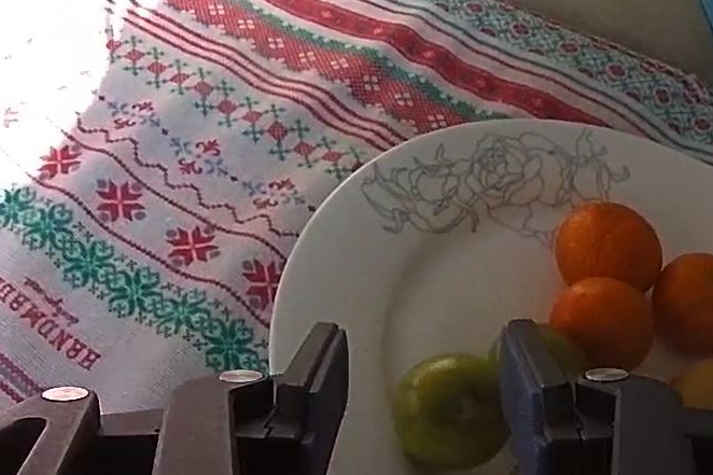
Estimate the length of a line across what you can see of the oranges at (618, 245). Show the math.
Real span ≈ 3.3 cm
Opposite edges: (555, 239), (661, 250)
Apparent span = √((661 − 555)² + (250 − 239)²) = 107 px
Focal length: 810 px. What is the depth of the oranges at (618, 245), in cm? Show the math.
Distance = focal length × real span / apparent span = 810 × 3.3 / 107 = 25.0 cm
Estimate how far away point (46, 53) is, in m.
0.271
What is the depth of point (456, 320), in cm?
23.0
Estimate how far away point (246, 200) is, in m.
0.250
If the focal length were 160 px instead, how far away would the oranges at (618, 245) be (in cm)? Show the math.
Distance = focal length × real span / apparent span = 160 × 3.3 / 107 = 4.9 cm
